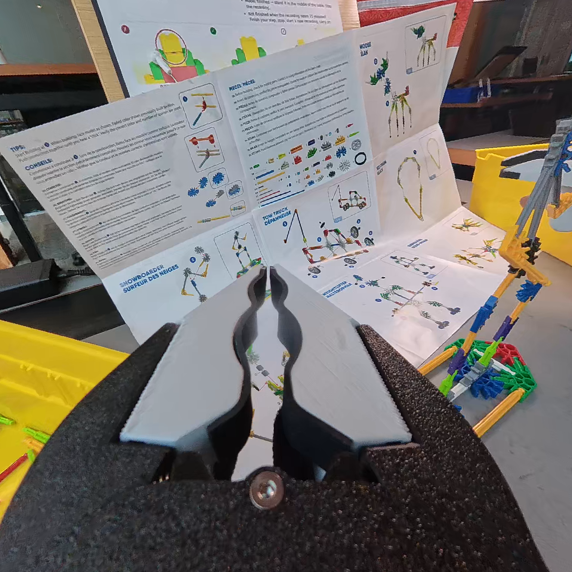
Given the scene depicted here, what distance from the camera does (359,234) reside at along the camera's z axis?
46.1cm

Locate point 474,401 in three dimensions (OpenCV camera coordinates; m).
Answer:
(0.145, 0.089, 0.235)

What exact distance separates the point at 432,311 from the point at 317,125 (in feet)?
0.83

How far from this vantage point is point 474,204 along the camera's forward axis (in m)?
0.56

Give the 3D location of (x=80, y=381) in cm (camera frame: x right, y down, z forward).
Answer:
(-11.5, 5.4, 16.1)

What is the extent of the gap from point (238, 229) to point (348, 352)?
12.08 inches

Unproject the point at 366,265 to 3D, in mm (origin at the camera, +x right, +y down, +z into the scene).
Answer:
(110, -27, 421)

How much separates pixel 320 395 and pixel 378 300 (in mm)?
296

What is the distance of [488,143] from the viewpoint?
2.642ft

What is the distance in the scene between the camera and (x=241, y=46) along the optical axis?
1.101ft

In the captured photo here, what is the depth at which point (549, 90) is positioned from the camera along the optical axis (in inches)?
138.02

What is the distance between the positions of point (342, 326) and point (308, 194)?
33.1 centimetres

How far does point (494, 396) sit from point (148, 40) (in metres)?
0.43

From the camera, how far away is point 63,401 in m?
0.18

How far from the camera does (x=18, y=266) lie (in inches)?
15.64

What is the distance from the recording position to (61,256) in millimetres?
2111

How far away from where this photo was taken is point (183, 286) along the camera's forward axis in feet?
1.14

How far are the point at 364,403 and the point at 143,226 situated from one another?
302 mm
